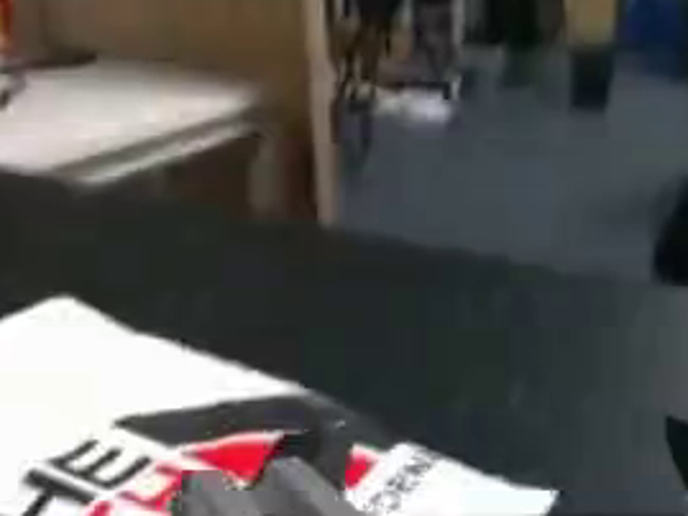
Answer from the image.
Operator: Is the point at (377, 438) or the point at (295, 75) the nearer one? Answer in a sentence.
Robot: Measured from the camera, the closer of the point at (377, 438) and the point at (295, 75) is the point at (377, 438).
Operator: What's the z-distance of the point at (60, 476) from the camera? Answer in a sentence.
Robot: In this image, the depth of the point at (60, 476) is roughly 35.3 cm.
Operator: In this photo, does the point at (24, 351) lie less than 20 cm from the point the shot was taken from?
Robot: No.
